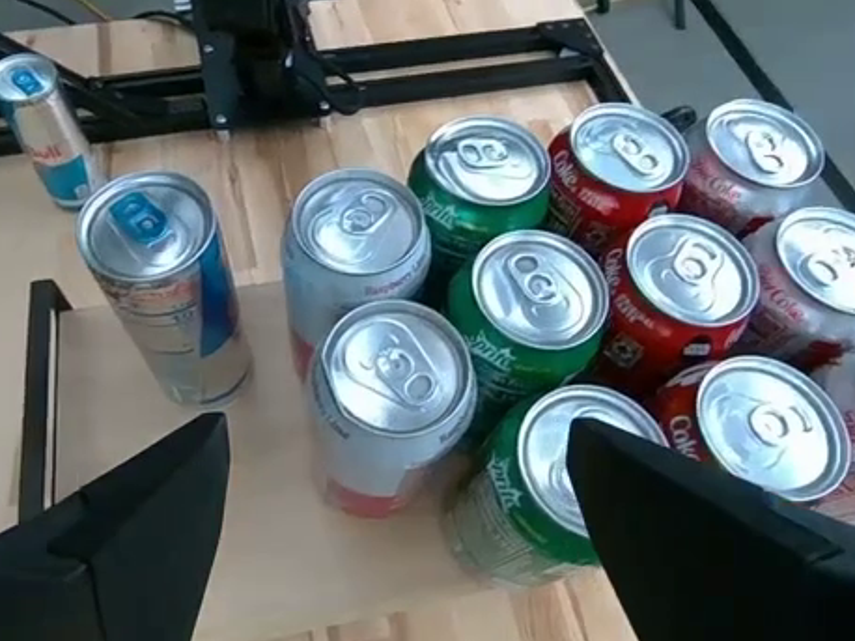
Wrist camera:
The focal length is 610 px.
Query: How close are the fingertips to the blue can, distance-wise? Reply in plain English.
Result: About 15.4 centimeters from the blue can.
